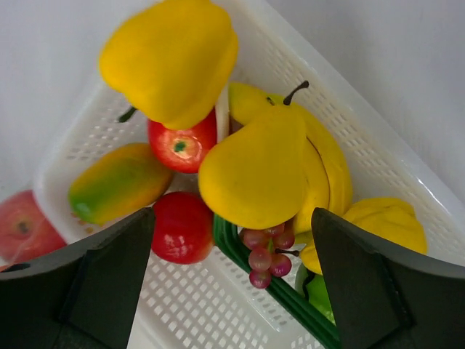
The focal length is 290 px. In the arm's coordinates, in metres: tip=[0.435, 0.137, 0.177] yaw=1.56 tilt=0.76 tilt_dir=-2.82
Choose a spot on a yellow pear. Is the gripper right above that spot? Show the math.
Yellow pear: at (252, 185)
Going straight down, the gripper lands at: (249, 198)
Error right in the picture ≈ 0.002 m
Error up in the picture ≈ 0.009 m
Picture right, in the arm's axes = (cos(yaw), sin(yaw)) = (cos(1.56), sin(1.56)) = (0.011, 1.000)
Picture up, in the arm's axes = (-sin(yaw), cos(yaw)) = (-1.000, 0.011)
Move = error right * picture right + error up * picture up = 0.002 * (0.011, 1.000) + 0.009 * (-1.000, 0.011) = (-0.009, 0.002) m
Goal = tip + move = (0.435, 0.137) + (-0.009, 0.002) = (0.426, 0.139) m
Distance to move = sqrt((-0.009)^2 + 0.002^2) = 0.009 m
Lined up (within 0.02 m)? 0.009 < 0.02, so yes
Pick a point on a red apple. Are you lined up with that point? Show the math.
Red apple: at (183, 233)
Going straight down, the gripper lands at: (249, 198)
Error right in the picture ≈ -0.078 m
Error up in the picture ≈ -0.051 m
Picture right, in the arm's axes = (cos(yaw), sin(yaw)) = (cos(1.56), sin(1.56)) = (0.011, 1.000)
Picture up, in the arm's axes = (-sin(yaw), cos(yaw)) = (-1.000, 0.011)
Move = error right * picture right + error up * picture up = -0.078 * (0.011, 1.000) + (-0.051) * (-1.000, 0.011) = (0.050, -0.079) m
Goal = tip + move = (0.435, 0.137) + (0.050, -0.079) = (0.485, 0.058) m
Distance to move = sqrt(0.050^2 + (-0.079)^2) = 0.093 m
Lined up (within 0.02 m)? 0.093 >= 0.02, so no
